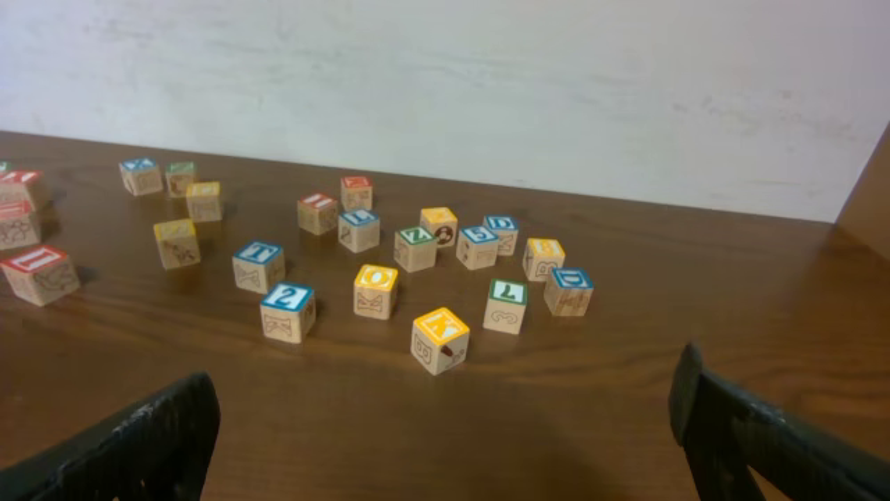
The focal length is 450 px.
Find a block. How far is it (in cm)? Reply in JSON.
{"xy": [440, 333], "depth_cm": 31.0}
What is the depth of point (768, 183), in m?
0.605
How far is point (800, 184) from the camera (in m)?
0.605
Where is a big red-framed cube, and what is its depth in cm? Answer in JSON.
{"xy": [316, 208], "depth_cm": 44.7}
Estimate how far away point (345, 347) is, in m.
0.334
